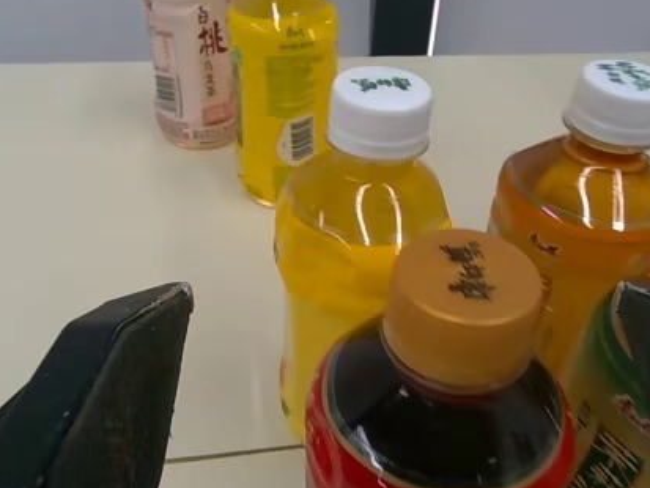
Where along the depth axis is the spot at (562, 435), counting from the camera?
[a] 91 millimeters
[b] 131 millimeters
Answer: b
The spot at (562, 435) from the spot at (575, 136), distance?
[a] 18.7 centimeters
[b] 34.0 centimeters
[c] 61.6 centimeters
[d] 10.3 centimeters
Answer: d
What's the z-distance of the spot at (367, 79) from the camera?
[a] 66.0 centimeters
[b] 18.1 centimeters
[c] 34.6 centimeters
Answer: b
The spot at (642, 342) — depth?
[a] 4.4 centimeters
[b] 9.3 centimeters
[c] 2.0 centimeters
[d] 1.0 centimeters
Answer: b
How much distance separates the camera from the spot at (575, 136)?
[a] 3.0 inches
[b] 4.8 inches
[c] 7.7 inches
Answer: c
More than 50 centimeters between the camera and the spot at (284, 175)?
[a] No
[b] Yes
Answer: a
